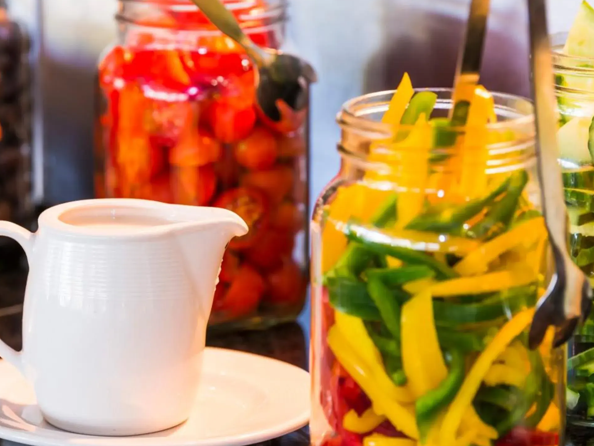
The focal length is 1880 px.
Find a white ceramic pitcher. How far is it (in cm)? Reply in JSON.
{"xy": [112, 309], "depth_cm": 76.3}
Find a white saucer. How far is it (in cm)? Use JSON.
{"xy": [211, 420], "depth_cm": 80.6}
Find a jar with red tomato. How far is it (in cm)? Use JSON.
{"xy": [210, 134], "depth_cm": 91.9}
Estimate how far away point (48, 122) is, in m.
1.17
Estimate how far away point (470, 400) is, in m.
0.71
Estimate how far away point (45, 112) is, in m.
1.17
